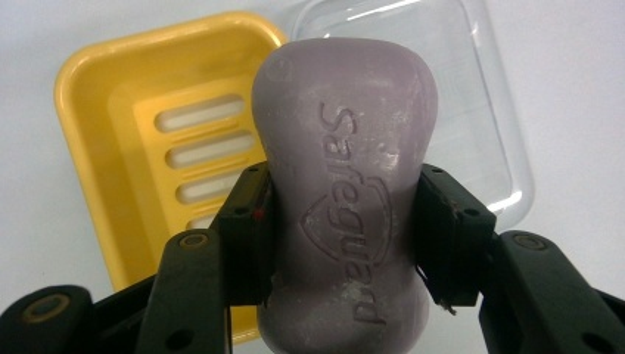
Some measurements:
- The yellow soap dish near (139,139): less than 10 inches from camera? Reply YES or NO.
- YES
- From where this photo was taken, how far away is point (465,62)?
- Roughly 16.6 centimeters.
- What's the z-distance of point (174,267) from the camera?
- About 6.1 centimeters from the camera.
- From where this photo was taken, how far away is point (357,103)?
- About 7.3 centimeters from the camera.
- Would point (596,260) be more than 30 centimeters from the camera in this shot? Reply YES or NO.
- NO
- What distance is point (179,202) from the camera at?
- Estimated at 14.9 centimeters.
